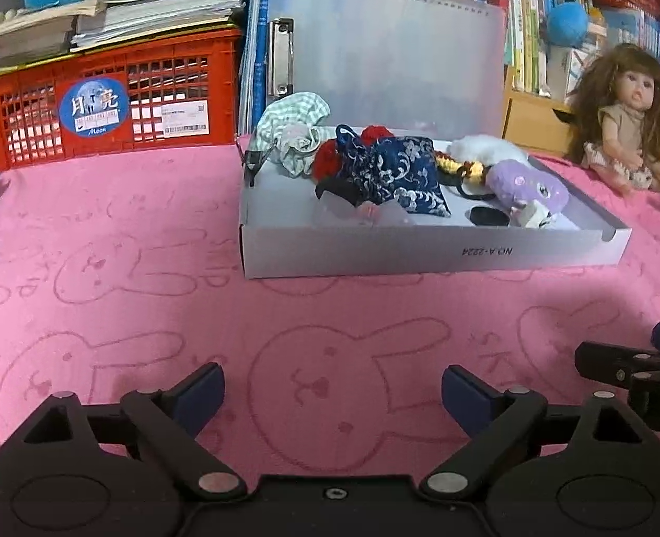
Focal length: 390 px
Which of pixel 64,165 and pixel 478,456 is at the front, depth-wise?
pixel 478,456
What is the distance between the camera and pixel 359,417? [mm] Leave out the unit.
154
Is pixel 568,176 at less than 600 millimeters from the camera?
yes
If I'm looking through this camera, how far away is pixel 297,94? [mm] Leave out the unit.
359
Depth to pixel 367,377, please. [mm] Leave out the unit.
172
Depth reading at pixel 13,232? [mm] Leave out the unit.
265
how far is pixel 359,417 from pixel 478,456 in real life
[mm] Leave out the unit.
93
